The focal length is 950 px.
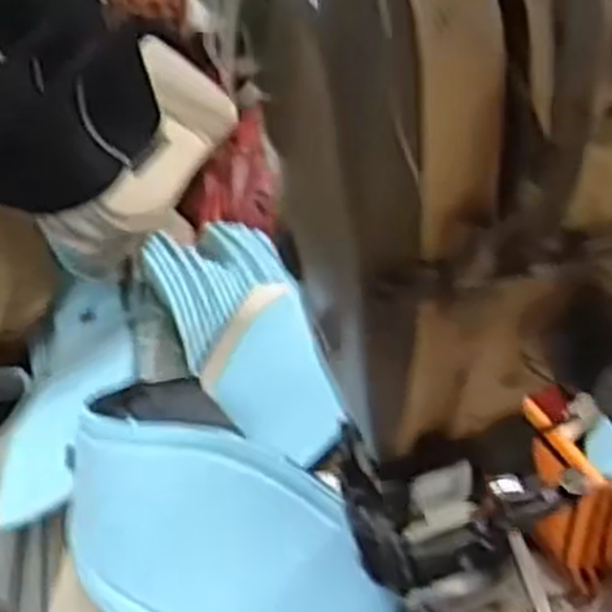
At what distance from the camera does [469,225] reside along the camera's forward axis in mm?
206

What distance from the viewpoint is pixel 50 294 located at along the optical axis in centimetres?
59.0

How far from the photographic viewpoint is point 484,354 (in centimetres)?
24.6

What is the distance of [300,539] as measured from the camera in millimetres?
348

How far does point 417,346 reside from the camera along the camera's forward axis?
0.763 feet

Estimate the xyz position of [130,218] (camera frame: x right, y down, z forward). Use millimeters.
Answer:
(-96, -48, 534)

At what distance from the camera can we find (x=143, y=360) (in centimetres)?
54.7

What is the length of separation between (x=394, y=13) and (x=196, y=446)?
9.13 inches

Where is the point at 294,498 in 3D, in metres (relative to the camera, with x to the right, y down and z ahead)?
(-0.004, 0.070, 0.355)

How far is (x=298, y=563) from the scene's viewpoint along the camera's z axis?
34.6cm

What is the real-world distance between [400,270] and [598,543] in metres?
0.328

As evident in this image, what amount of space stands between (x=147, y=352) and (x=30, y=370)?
0.295ft

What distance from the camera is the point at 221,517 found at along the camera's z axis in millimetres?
362

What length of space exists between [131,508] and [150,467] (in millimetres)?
17

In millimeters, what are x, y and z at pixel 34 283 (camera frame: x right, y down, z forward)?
(-161, -14, 586)

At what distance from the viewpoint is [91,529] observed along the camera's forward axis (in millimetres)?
385

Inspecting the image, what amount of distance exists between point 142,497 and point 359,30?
241 mm
